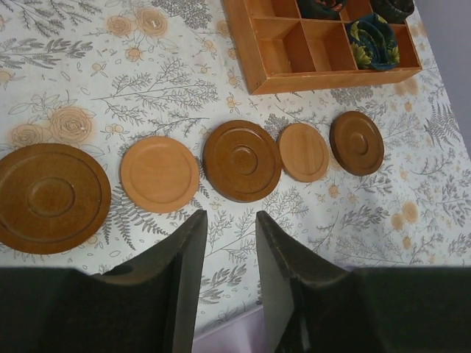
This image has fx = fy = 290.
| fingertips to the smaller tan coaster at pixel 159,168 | 20.2cm. |
